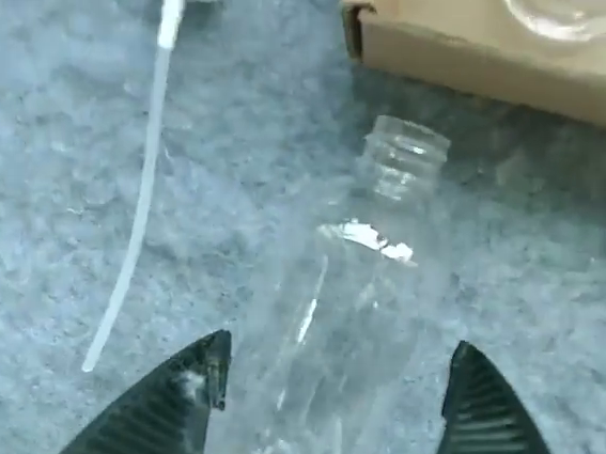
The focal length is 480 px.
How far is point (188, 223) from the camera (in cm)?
14.4
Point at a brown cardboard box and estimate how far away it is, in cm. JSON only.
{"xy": [462, 45], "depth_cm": 8.6}
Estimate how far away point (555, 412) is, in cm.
12.9
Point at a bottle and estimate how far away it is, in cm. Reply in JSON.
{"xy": [331, 330], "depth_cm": 13.4}
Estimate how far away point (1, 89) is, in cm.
15.2
